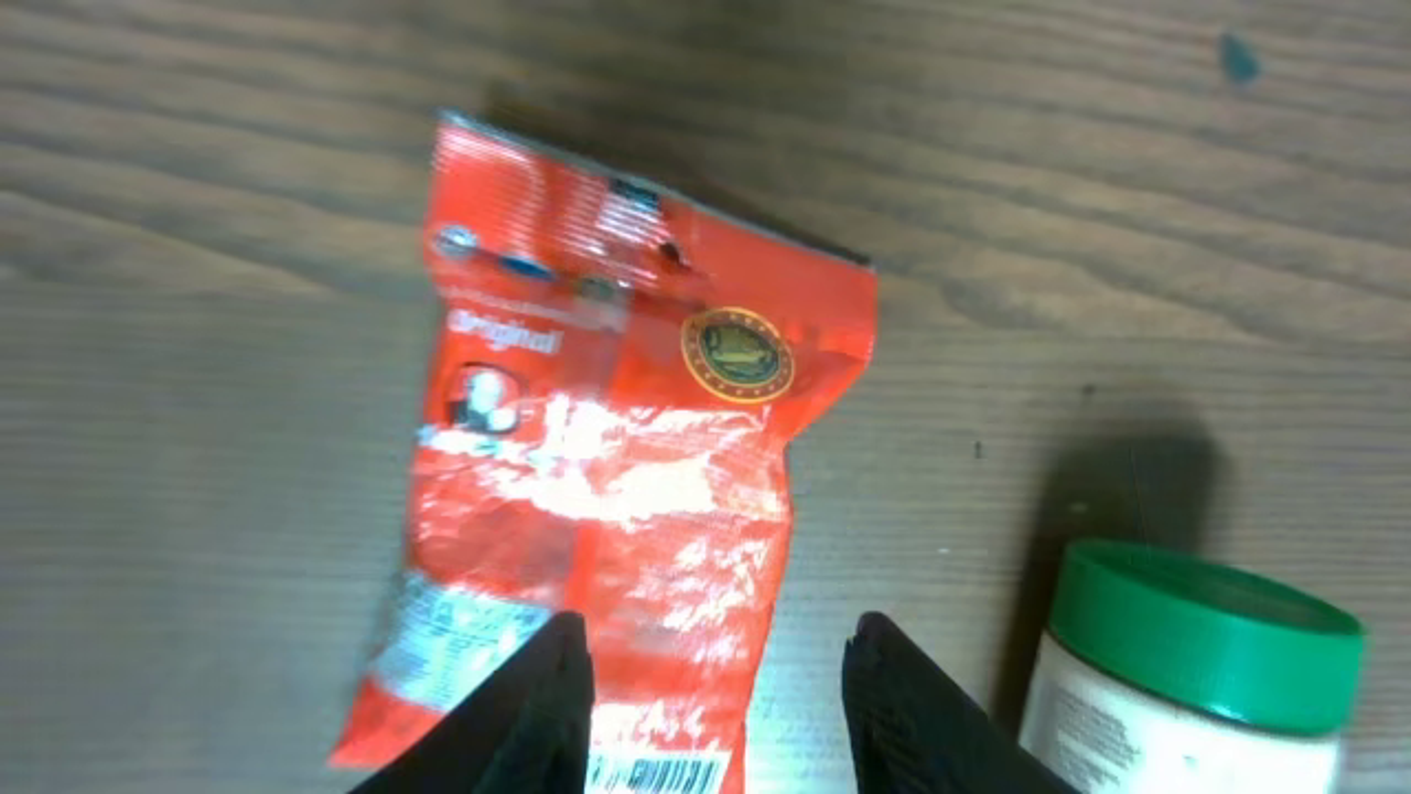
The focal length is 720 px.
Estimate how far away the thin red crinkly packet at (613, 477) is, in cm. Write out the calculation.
True size ~ 9.0 cm
Edges: (417, 443), (790, 508)
Size in the image = sqrt((790 - 417)**2 + (508 - 443)**2) = 379 px
Depth = focal length * true size / size in the image = 720 * 9.0 / 379 = 17.1 cm
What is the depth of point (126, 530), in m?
0.186
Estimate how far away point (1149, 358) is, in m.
0.215
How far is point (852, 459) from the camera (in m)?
0.207
